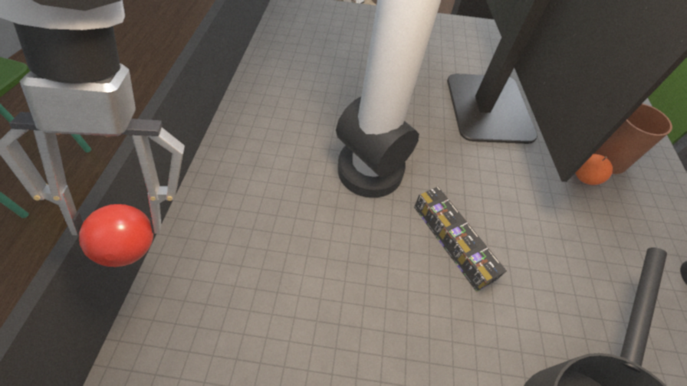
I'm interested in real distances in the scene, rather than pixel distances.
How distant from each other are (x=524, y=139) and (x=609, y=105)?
30.5cm

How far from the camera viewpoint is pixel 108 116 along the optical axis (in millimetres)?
279

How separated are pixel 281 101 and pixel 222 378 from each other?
0.561 metres

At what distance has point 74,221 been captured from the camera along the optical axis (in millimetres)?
355

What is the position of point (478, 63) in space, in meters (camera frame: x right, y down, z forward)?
(0.348, -0.334, 0.924)

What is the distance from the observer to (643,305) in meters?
0.469

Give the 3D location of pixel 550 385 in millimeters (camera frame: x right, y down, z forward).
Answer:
(248, 231, 428)

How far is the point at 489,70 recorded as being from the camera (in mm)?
763

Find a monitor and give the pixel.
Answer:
(570,72)

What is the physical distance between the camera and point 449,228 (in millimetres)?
594

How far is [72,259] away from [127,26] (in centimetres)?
240.4

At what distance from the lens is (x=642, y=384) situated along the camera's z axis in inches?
17.75

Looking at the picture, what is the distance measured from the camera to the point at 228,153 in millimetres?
715

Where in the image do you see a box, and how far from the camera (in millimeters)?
(458, 239), 583 millimeters

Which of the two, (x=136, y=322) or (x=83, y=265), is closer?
(x=83, y=265)

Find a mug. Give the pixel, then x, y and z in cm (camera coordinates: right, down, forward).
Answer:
(635, 139), at (53.9, -10.0, 66.1)

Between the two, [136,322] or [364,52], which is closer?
[136,322]

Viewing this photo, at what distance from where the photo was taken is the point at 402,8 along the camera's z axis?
0.410m

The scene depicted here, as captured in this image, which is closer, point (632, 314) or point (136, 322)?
point (632, 314)

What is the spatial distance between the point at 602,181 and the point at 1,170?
2.234m
